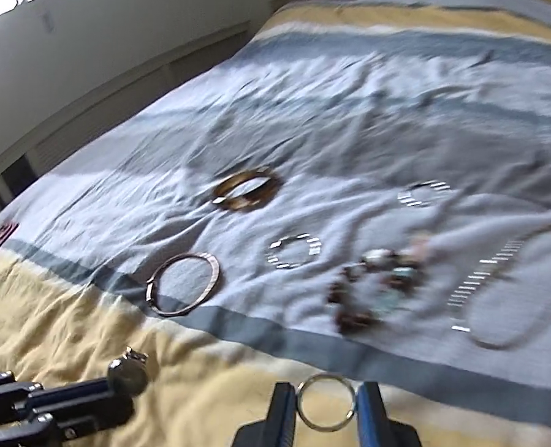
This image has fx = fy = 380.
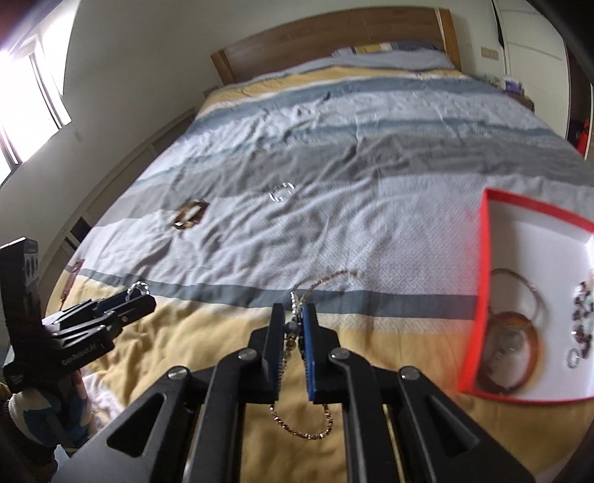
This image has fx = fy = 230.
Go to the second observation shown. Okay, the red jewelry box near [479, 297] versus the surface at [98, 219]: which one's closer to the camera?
The red jewelry box near [479, 297]

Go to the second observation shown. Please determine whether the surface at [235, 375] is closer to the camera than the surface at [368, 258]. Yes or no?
Yes

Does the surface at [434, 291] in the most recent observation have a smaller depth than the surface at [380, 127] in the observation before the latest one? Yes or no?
Yes

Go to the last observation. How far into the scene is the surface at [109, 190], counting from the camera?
1124 mm

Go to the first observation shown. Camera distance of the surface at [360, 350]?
208 mm

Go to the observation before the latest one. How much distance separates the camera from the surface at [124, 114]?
1545 mm

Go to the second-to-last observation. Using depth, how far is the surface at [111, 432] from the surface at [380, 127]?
429 mm

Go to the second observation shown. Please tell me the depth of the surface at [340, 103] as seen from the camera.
622 mm

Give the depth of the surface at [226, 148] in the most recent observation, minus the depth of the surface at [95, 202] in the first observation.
82 mm

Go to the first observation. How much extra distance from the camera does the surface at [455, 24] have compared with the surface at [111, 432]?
811 mm

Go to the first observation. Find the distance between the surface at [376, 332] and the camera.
215 mm

